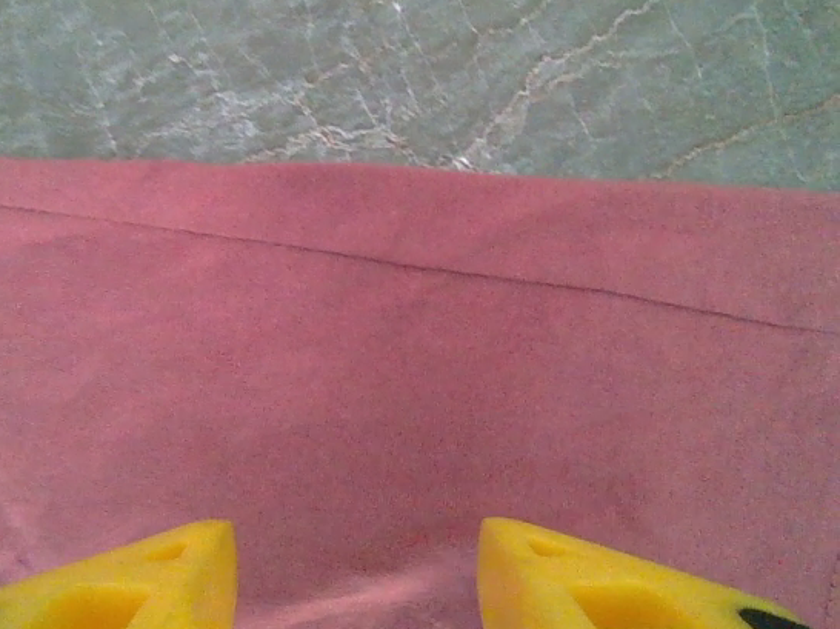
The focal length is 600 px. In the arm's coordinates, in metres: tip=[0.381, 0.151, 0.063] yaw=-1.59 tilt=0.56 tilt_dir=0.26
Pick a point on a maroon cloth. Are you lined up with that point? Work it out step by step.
Maroon cloth: pixel (350, 360)
Spot straight below the gripper: (387, 494)
Error right in the image: about -0.009 m
Error up in the image: about 0.030 m
Image right, in the arm's axes = (cos(yaw), sin(yaw)) = (cos(-1.59), sin(-1.59)) = (-0.019, -1.000)
Image up, in the arm's axes = (-sin(yaw), cos(yaw)) = (1.000, -0.019)
Move = error right * image right + error up * image up = -0.009 * (-0.019, -1.000) + 0.030 * (1.000, -0.019) = (0.030, 0.008) m
Goal = tip + move = (0.381, 0.151) + (0.030, 0.008) = (0.411, 0.159) m
Distance to move = sqrt(0.030^2 + 0.008^2) = 0.031 m
Lined up (within 0.02 m)? 0.031 >= 0.02, so no
